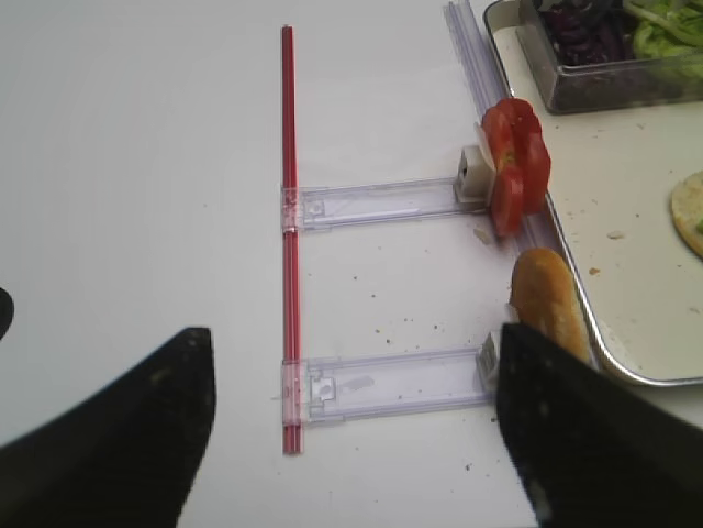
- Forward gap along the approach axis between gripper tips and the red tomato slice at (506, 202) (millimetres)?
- Roughly 225 mm.
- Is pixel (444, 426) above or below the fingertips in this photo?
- In the photo, pixel (444, 426) is below the fingertips.
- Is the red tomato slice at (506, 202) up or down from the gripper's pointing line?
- Move the gripper down.
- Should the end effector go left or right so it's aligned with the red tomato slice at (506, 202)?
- Right, I think.
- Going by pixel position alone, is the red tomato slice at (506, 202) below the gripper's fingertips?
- No.
